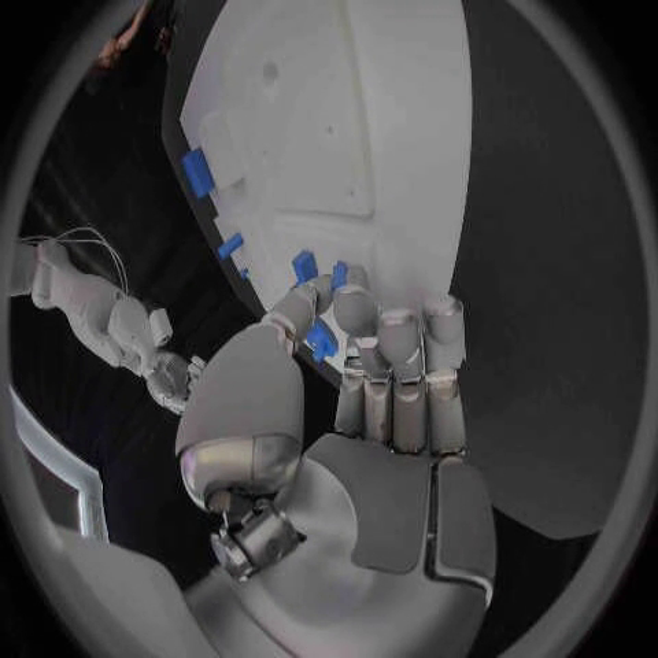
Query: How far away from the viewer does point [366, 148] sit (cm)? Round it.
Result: 7cm
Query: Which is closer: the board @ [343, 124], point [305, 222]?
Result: the board @ [343, 124]
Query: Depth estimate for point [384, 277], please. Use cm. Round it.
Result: 12cm
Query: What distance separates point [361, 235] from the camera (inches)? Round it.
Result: 4in
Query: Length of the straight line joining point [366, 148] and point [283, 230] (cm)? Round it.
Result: 11cm
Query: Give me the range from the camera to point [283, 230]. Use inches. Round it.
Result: 7in
